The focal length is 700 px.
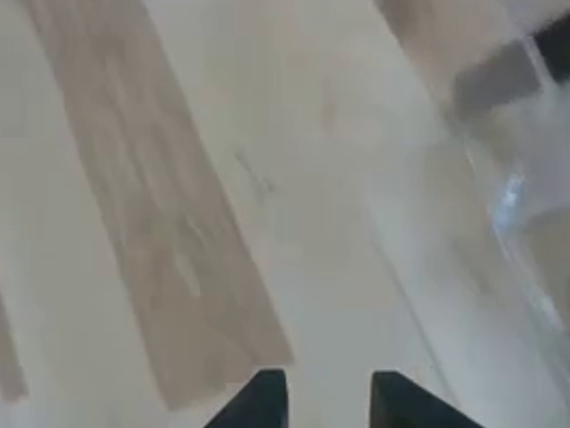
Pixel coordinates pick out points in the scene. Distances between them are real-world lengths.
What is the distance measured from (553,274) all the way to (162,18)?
0.601ft

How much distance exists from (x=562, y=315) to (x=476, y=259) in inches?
1.29

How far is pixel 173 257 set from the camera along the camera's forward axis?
248 mm

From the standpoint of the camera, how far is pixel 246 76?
0.279 m

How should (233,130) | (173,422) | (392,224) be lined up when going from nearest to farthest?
(173,422) → (392,224) → (233,130)

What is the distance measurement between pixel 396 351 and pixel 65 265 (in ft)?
0.397

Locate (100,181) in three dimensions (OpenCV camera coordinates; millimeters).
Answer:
(-70, -12, 264)

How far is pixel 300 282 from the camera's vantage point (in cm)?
24.0

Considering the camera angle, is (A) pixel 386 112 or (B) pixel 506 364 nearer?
(B) pixel 506 364

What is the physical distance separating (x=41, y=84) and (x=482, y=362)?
0.200m

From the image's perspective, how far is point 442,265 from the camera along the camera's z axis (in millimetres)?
239

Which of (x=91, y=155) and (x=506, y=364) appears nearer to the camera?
(x=506, y=364)

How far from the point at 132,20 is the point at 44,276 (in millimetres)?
115

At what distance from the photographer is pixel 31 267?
0.250m

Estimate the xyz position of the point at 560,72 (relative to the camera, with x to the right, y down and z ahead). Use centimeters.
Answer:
(8.3, -4.2, 21.7)

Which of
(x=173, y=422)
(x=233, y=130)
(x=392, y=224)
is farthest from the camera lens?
(x=233, y=130)

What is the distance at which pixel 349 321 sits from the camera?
0.233 m

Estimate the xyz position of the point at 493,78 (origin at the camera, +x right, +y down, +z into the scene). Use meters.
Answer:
(0.078, -0.050, 0.269)

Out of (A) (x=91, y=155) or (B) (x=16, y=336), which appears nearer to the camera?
(B) (x=16, y=336)

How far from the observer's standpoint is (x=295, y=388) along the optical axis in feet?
0.736

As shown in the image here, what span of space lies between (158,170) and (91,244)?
1.46 inches

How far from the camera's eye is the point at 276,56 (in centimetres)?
28.2

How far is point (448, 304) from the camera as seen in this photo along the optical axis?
232mm
